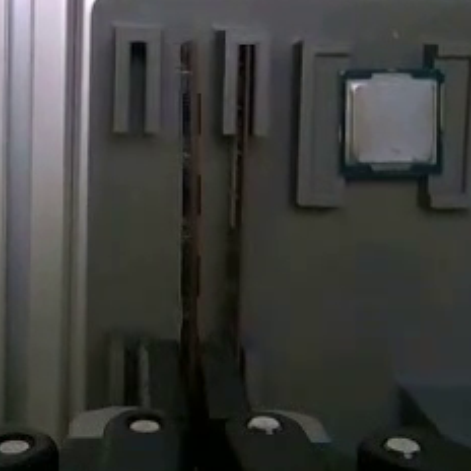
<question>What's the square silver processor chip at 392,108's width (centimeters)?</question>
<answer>3.3 centimeters</answer>
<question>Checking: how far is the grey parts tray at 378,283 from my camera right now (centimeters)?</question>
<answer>29.0 centimeters</answer>
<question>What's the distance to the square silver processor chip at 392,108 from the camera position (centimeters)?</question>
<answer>27.4 centimeters</answer>
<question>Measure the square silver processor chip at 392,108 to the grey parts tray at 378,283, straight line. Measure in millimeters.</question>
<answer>65 millimeters</answer>
